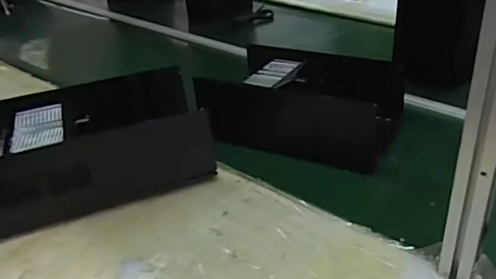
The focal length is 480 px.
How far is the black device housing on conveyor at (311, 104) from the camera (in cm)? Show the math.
Endpoints: (193, 86), (403, 112)
Physical size ≈ 40.6 cm
Apparent size = sqrt((403 - 193)^2 + (112 - 86)^2) = 212 px
Distance from the camera = focal length * physical size / apparent size = 480 * 40.6 / 212 = 91.9 cm
